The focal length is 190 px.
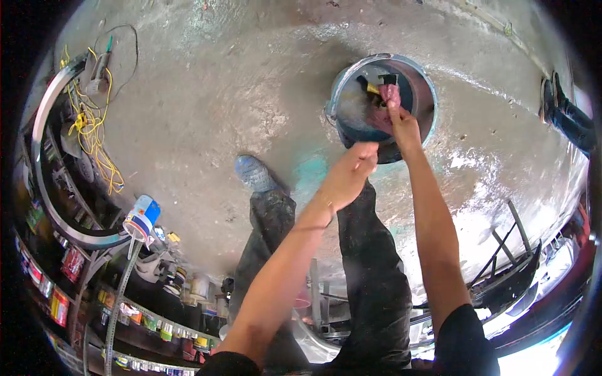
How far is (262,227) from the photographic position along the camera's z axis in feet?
1.96

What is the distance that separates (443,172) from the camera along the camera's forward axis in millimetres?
801

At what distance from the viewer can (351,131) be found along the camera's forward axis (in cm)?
50.2

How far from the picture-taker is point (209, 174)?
0.74m

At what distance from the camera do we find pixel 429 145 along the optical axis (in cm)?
68.7

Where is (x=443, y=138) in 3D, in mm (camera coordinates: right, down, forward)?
(565, -242, 662)

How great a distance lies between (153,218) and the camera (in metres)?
0.82

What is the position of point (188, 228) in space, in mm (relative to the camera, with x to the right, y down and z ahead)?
(-790, 214, 1047)

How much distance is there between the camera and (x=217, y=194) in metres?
0.82

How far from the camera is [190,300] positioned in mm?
1381

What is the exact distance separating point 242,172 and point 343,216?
408 millimetres

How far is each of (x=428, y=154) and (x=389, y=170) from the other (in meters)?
0.20

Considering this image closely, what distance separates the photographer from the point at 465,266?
1863 millimetres

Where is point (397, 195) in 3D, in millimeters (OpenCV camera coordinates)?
(409, 0, 865)

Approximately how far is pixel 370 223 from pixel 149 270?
1511 mm
